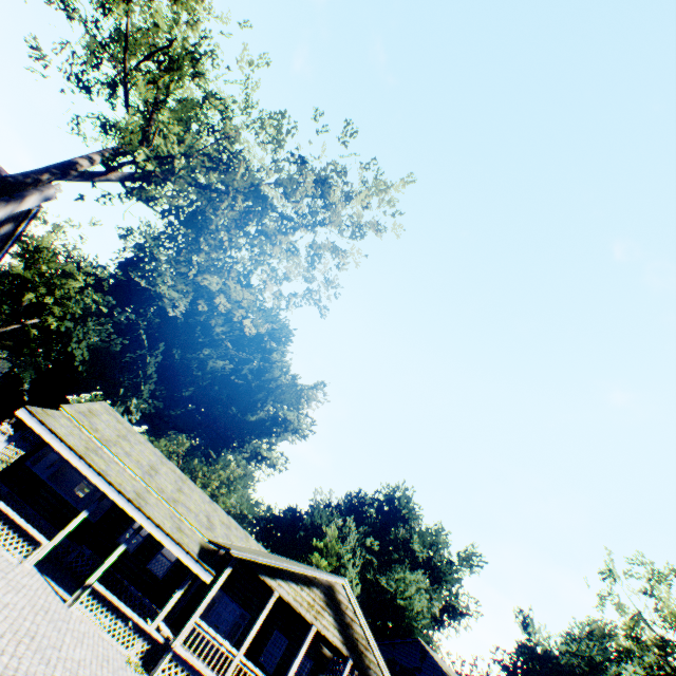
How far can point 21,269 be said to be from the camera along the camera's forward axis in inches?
1294

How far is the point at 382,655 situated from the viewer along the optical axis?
32.9 metres

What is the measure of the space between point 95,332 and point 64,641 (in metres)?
34.6

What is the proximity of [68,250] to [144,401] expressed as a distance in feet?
62.4

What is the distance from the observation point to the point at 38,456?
54.2ft

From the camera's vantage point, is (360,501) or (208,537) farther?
(360,501)

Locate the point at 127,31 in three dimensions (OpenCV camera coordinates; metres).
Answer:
(-8.16, -11.88, 13.09)

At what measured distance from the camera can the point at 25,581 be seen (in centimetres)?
1121

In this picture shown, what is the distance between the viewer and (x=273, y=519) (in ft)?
184

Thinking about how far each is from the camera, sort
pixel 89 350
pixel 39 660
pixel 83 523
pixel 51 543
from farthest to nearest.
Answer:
pixel 89 350, pixel 83 523, pixel 51 543, pixel 39 660

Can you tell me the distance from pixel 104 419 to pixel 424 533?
50.9 m

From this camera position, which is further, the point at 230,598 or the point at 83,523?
the point at 230,598

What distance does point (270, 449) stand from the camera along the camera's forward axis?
4972cm

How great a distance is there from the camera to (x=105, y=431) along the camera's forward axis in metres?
18.5

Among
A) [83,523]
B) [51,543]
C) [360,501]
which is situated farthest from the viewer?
[360,501]

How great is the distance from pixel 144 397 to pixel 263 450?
17.1 meters

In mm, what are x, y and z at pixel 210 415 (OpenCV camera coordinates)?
(-17734, 10817, 47094)

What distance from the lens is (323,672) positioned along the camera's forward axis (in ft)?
64.2

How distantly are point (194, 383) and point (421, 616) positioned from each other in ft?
129

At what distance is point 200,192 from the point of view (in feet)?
41.2

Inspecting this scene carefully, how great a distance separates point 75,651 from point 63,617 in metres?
2.06

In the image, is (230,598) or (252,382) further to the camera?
(252,382)

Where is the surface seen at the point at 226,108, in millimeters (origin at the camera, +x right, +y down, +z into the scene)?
(-4963, -10232, 15055)
